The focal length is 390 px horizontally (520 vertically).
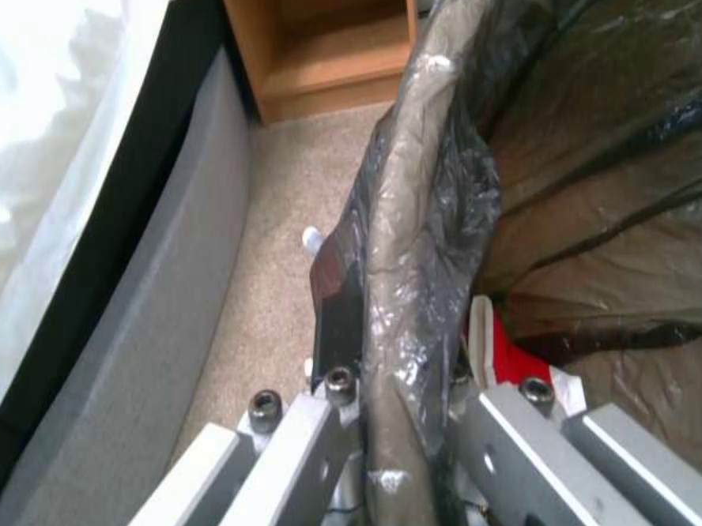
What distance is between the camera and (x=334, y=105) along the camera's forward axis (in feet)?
3.320

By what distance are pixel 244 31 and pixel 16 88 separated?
641 millimetres

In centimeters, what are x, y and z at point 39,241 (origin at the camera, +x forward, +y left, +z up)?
(39.4, 32.7, 1.7)

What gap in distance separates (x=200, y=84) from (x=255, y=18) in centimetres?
27.7

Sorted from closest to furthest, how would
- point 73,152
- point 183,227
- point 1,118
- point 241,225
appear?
point 1,118
point 73,152
point 183,227
point 241,225

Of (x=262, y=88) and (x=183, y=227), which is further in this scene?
(x=262, y=88)

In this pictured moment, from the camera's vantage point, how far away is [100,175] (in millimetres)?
454

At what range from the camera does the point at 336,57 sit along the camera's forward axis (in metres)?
1.026

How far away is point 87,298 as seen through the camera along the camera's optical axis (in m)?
0.507

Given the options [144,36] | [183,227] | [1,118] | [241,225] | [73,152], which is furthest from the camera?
[241,225]

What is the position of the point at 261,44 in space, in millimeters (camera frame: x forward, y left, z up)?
(1014, 235, 431)

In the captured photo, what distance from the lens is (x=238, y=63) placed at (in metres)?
1.004

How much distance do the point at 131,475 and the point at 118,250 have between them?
242mm

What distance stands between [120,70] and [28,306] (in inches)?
9.26

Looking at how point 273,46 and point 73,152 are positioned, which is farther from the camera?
point 273,46

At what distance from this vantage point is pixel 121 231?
0.566 metres

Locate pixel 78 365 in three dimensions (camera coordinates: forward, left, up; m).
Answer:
(0.483, 0.350, -0.099)

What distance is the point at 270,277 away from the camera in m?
0.761

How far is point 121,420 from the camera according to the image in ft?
1.672

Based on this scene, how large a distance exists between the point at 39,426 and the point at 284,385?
0.320m

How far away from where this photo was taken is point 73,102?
420 mm

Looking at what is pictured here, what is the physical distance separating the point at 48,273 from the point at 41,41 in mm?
181
